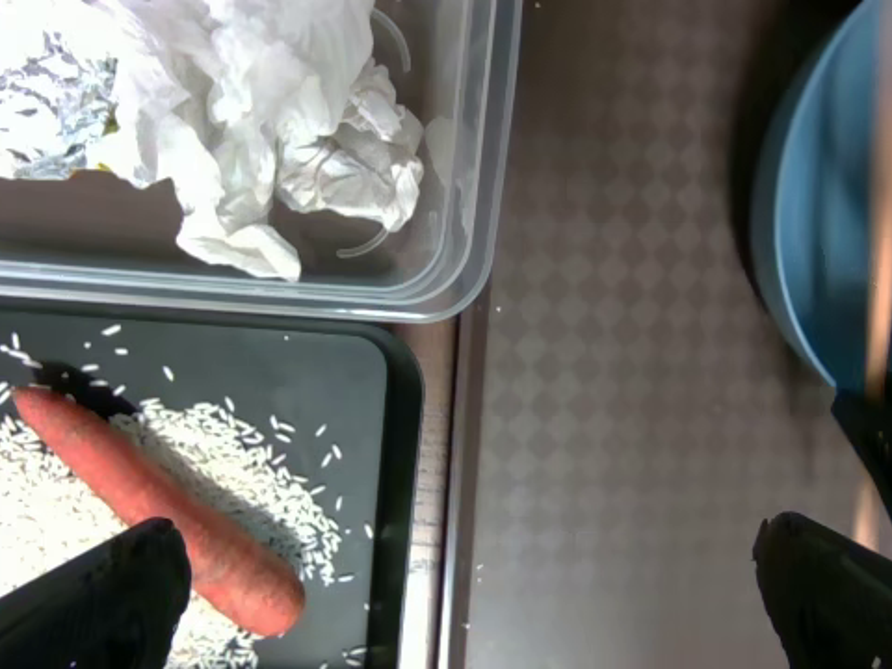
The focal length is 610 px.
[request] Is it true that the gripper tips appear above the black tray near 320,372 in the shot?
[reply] No.
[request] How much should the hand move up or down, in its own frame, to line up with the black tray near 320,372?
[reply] Down 5.1 cm.
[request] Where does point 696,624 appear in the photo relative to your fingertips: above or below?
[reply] Below.
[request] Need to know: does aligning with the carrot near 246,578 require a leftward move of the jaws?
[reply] Yes.
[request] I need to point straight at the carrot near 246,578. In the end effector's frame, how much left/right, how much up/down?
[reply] Left 8.2 cm; down 10.9 cm.
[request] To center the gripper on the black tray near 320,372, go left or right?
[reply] left
